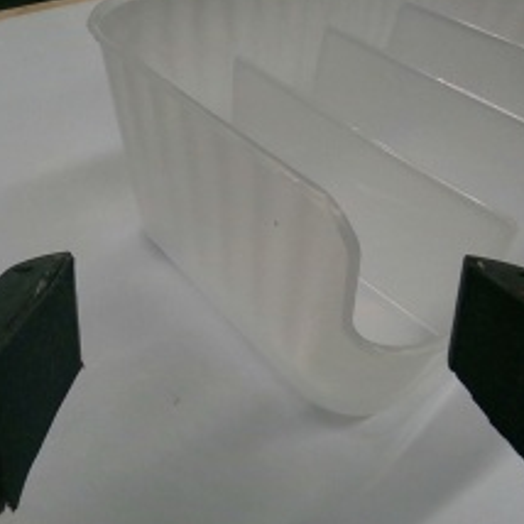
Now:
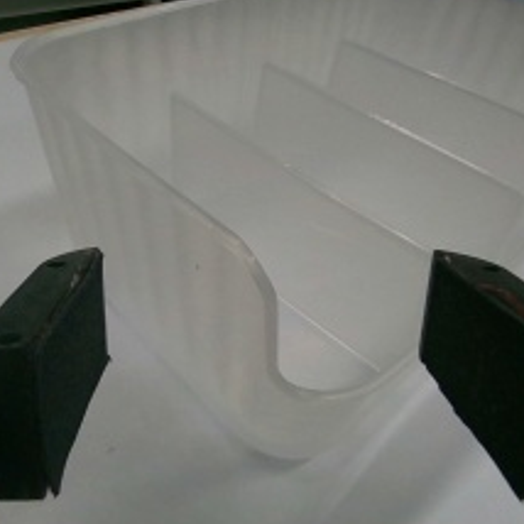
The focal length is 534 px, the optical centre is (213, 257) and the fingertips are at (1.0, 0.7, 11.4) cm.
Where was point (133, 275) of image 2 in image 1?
[202, 235]
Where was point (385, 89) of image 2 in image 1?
[448, 53]
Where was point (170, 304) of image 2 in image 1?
[239, 262]
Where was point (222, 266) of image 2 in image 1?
[304, 221]
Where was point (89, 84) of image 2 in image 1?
[157, 46]
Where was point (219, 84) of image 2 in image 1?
[280, 48]
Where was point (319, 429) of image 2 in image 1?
[385, 385]
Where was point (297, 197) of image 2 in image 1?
[364, 158]
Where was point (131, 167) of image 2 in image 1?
[212, 124]
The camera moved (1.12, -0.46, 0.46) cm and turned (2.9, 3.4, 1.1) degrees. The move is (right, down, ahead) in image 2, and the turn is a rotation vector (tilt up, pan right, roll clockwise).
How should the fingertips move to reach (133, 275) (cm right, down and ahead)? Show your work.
In image 1: (202, 235)
Lens distortion: small
Without the rotation = (202, 235) rotated by (-2.9, -3.4, -1.1) degrees = (170, 263)
Shift in x = 170 - 133 = 37 px
Pixels from centre = 170 - 213 = -43 px
Depth = (focal length × move right - pixels from centre × move ahead) / shift = (534 × 1.12 - (-43) × 0.46) / 37 = (598.08 - (-19.78)) / 37 = 617.86 / 37 = 16.7 cm
Right of the camera = (x - centre x) × depth / focal length = (133 - 213) × 16.7 / 534 = -2.5 cm
Down from the camera = (y - centre y) × depth / focal length = (275 - 257) × 16.7 / 534 = 0.6 cm
Offset = (right, down, depth) - fingertips = (-2.5, 0.6, 16.7) - (1.0, 0.7, 11.4) = (-3.5, -0.1, 5.3) cm
Between the fingers? no
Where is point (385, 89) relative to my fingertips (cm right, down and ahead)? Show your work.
In image 1: (448, 53)
Lens distortion: small
Without the rotation = (448, 53) rotated by (-2.9, -3.4, -1.1) degrees = (404, 84)
Shift in x = 404 - 385 = 19 px
Pixels from centre = 404 - 213 = 191 px
Depth = (focal length × move right - pixels from centre × move ahead) / shift = (534 × 1.12 - 191 × 0.46) / 19 = (598.08 - 87.86) / 19 = 510.22 / 19 = 26.9 cm
Right of the camera = (x - centre x) × depth / focal length = (385 - 213) × 26.9 / 534 = 8.7 cm
Down from the camera = (y - centre y) × depth / focal length = (89 - 257) × 26.9 / 534 = -8.5 cm
Offset = (right, down, depth) - fingertips = (8.7, -8.5, 26.9) - (1.0, 0.7, 11.4) = (7.7, -9.2, 15.5) cm
Between the fingers? no
